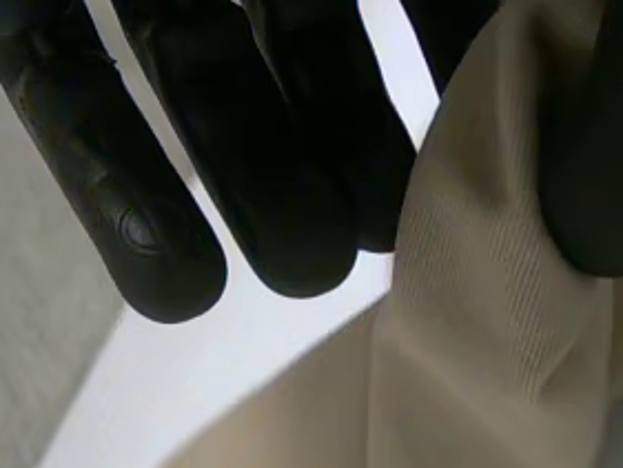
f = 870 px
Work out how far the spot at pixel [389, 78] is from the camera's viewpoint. 42.3 cm
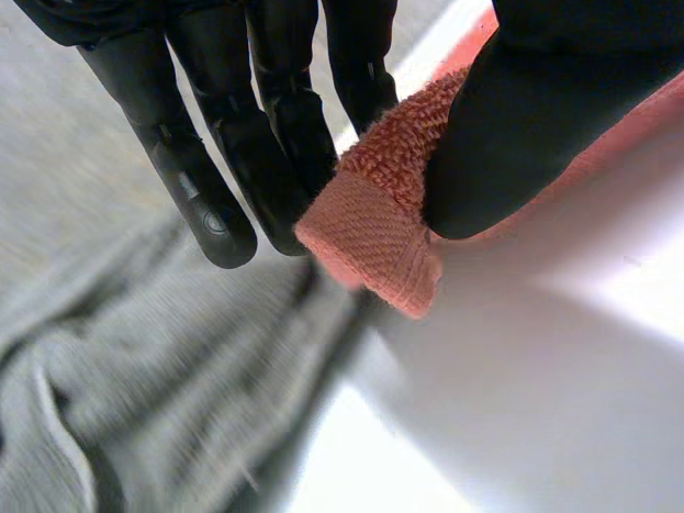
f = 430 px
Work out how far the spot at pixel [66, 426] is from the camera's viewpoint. 20.1 cm
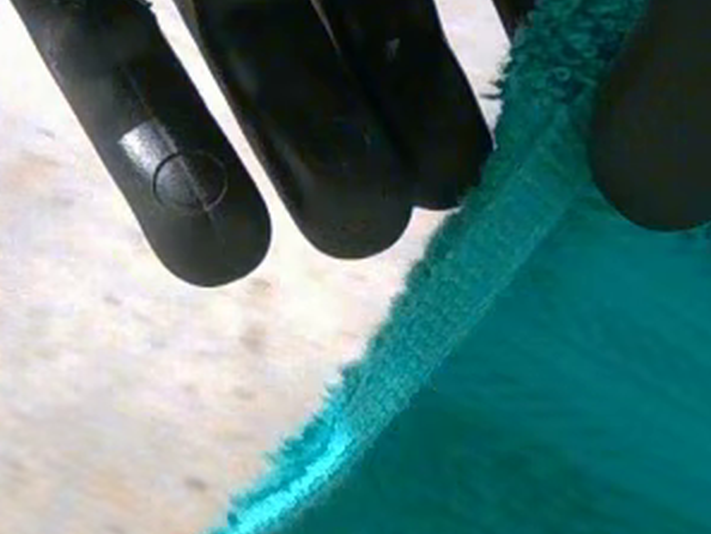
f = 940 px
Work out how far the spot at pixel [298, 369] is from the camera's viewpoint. 64.8 cm
